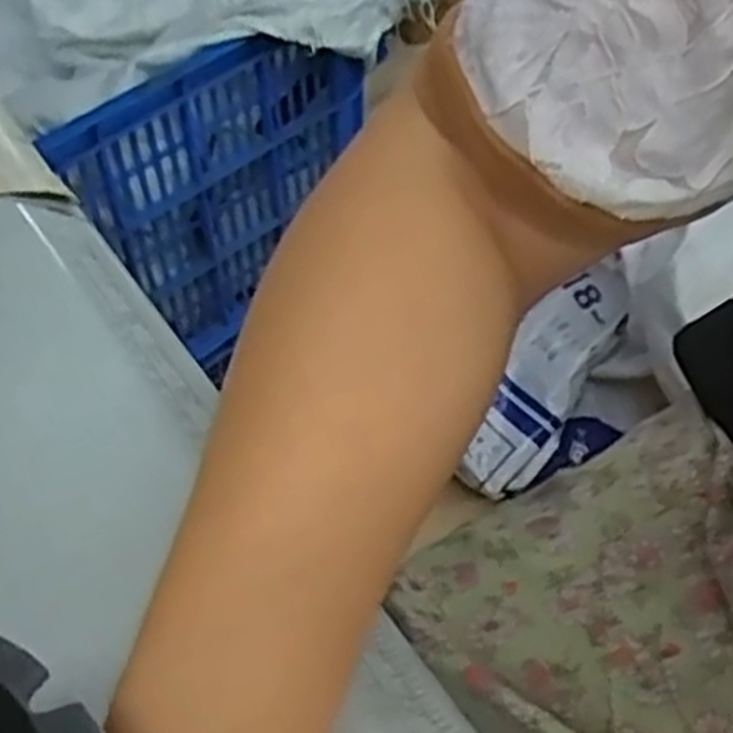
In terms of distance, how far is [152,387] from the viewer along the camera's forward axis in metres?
0.384

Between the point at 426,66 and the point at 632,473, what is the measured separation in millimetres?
273

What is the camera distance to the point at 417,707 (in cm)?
30.9

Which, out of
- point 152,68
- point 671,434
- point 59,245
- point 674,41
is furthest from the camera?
point 152,68

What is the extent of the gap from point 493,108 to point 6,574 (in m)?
0.213

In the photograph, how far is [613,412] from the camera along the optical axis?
1.142 m

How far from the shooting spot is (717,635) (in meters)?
0.439

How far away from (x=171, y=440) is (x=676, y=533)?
0.255m

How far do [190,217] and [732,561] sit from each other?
558 mm

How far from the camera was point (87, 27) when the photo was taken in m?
0.816

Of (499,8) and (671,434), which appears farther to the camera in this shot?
(671,434)

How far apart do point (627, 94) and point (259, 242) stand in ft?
2.241

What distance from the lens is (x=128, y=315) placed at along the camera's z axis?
1.357 ft

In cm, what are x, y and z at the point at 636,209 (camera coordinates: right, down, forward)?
(7.8, -4.5, 28.5)

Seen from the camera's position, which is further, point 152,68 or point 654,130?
point 152,68

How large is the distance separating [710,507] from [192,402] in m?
0.256

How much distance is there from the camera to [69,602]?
0.315 meters

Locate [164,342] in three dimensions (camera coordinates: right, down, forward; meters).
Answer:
(-0.084, -0.010, 0.407)

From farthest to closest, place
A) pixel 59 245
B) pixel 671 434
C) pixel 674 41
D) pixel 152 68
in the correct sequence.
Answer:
pixel 152 68
pixel 671 434
pixel 59 245
pixel 674 41

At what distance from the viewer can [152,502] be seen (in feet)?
1.113

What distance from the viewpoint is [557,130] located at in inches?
10.92

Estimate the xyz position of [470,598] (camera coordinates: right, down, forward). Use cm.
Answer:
(5.1, 11.4, 47.5)

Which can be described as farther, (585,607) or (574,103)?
(585,607)
